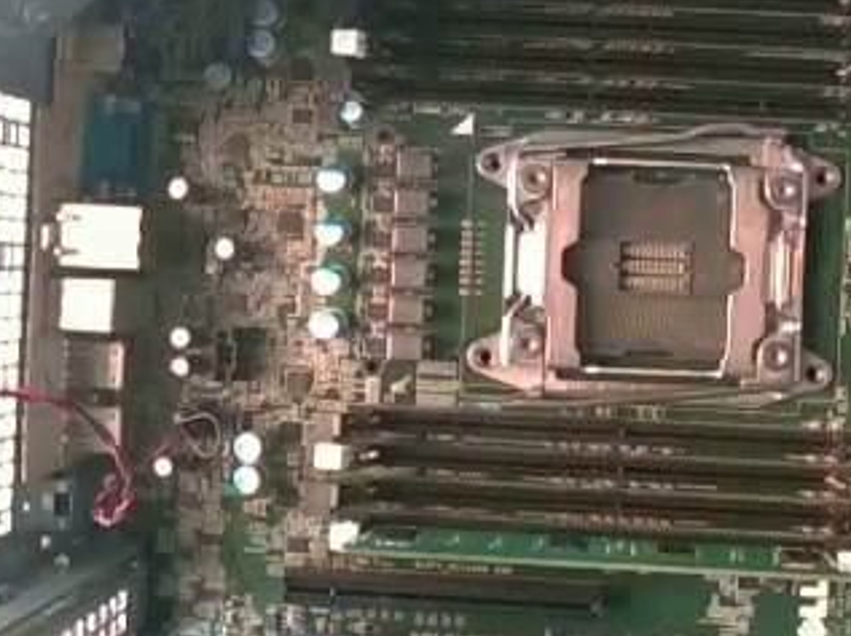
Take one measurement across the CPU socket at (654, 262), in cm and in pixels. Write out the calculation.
Actual size ≈ 8.5 cm
Endpoints: (506, 262), (804, 262)
Apparent size = 804 − 506 = 298 px
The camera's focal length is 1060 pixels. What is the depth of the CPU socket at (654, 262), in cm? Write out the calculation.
Depth = focal length × actual size ÷ apparent size = 1060 × 8.5 ÷ 298 = 30.2 cm
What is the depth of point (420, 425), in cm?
30.6
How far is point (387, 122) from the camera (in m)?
0.311
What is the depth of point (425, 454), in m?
0.307
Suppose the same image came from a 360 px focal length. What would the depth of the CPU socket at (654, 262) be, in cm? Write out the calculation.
Depth = focal length × actual size ÷ apparent size = 360 × 8.5 ÷ 298 = 10.3 cm
